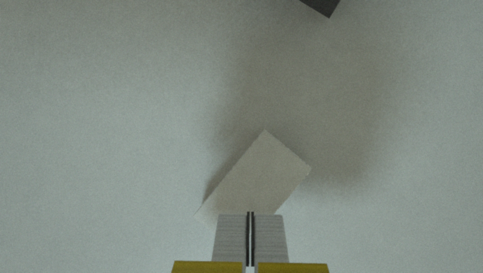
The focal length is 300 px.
I'm trying to aim at the block seen at 256,182 — tell me the sideways and up/down shift. (Unit: centimeters)
0.3 centimetres right and 0.7 centimetres up to line up with the block seen at 256,182.

How far do I shift left or right to line up with point 154,161 in centimeters?
It comes to 5.5 centimetres left.

pointing at point 50,99: required horizontal and vertical move
(Unit: centimeters)
Adjust 11.9 centimetres left and 3.5 centimetres up.

Exercise: find the lateral displacement from the fingertips to point 228,100. (Unit: centimeters)
1.3 centimetres left or so.

how much further forward from fingertips to the block seen at 256,182
(Unit: centimeters)
That'd be 1.9 centimetres.

find the forward offset of point 228,100 from the fingertips along the gripper's axis
(Unit: centimeters)
Point 228,100 is 5.6 centimetres ahead.

